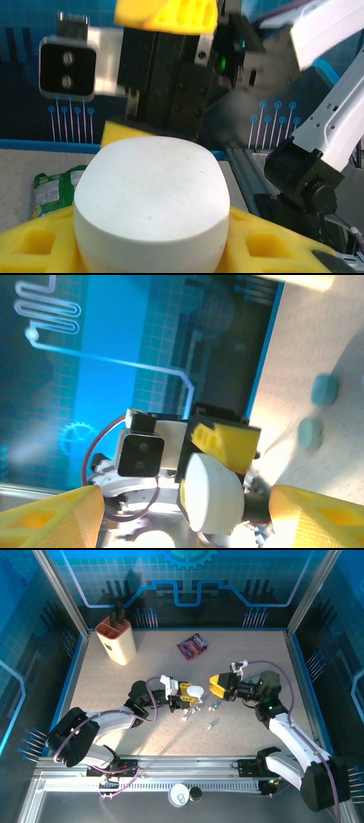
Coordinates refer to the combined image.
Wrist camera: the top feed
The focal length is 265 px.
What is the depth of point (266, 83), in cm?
25.4
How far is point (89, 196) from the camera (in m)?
0.063
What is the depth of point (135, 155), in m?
0.078
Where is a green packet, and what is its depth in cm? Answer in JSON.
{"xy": [53, 188], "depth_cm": 47.5}
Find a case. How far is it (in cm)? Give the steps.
Position in the image: (152, 208)
Edge pixels: (74, 211), (229, 211)
Size in pixels = 229 - 74 = 155 px
Real size ~ 3.6 cm
Depth = focal length * real size / size in pixels = 265 * 3.6 / 155 = 6.2 cm
